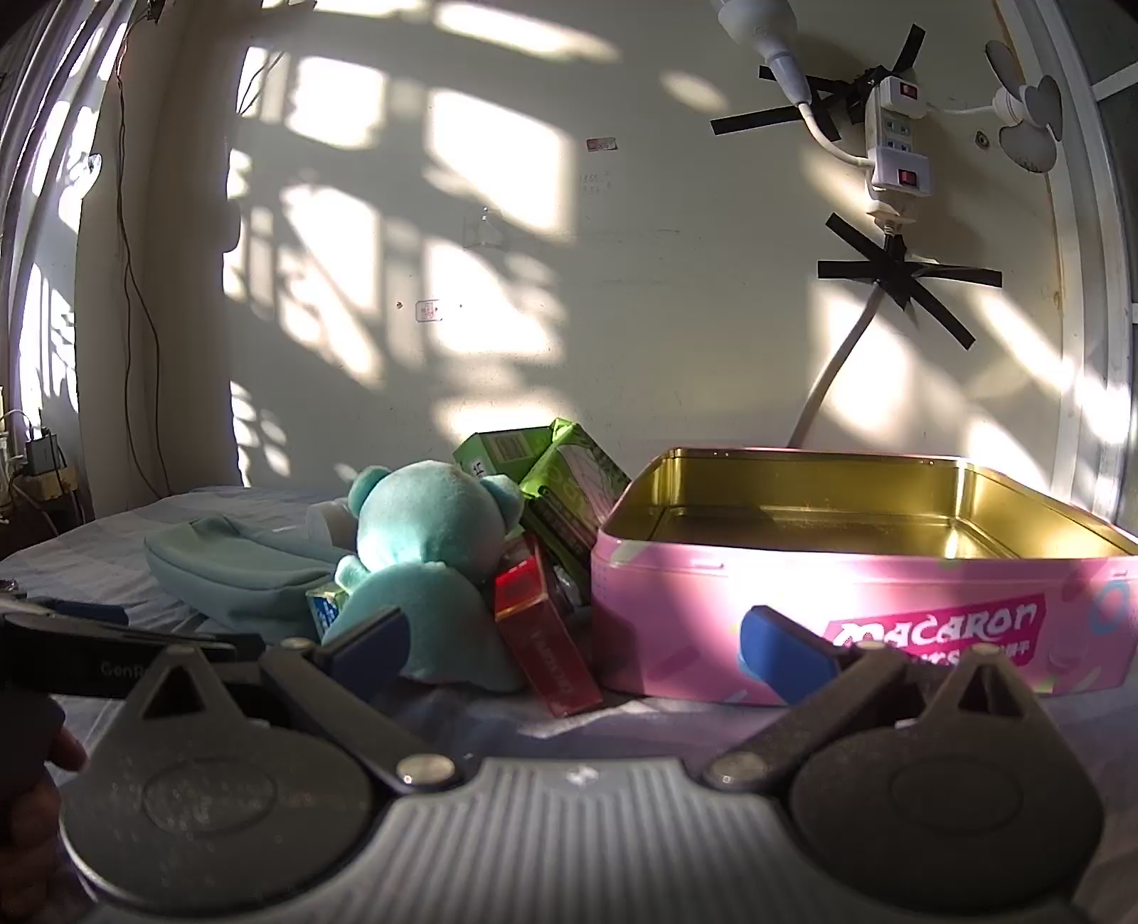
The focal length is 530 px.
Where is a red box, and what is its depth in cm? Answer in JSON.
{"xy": [539, 625], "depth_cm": 19.7}
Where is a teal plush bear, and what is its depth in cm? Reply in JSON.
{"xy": [425, 547], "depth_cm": 21.2}
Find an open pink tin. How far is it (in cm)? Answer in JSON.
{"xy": [816, 596], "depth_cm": 18.8}
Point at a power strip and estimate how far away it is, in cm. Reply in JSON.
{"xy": [901, 141], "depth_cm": 37.1}
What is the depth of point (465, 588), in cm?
20.8
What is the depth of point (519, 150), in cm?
47.7
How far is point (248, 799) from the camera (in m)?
0.04
